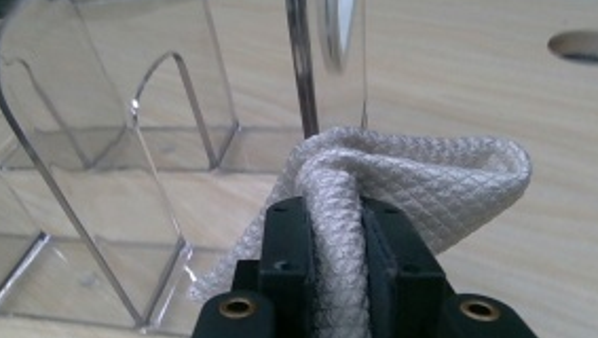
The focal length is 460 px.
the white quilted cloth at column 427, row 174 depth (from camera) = 10.8 cm.
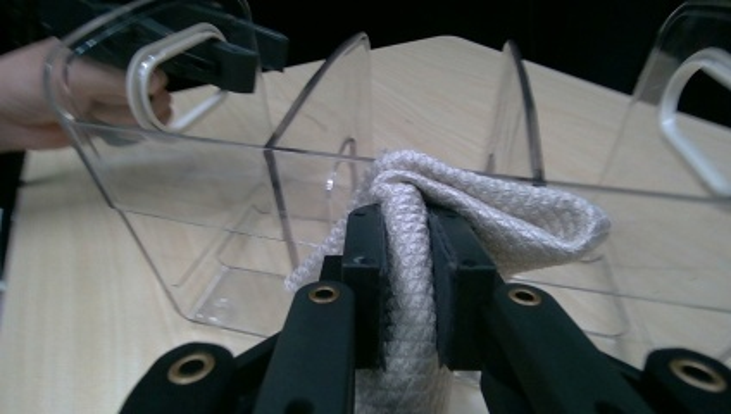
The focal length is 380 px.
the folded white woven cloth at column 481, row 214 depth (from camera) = 9.9 cm.
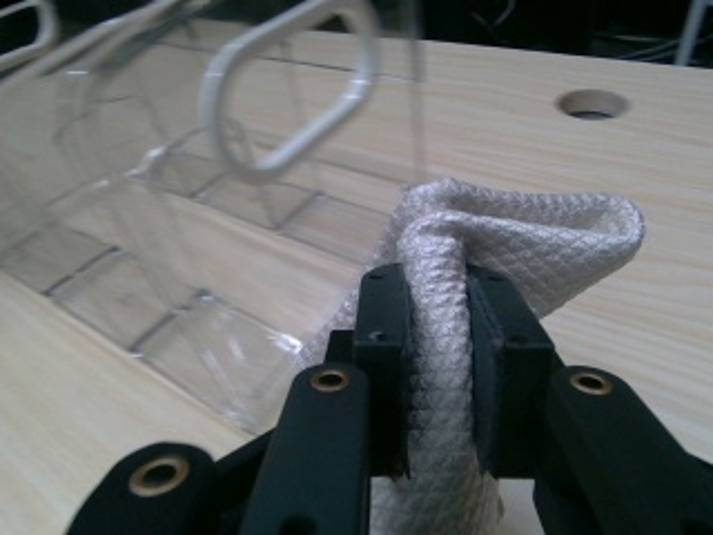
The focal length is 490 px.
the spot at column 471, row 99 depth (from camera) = 37.6 cm.
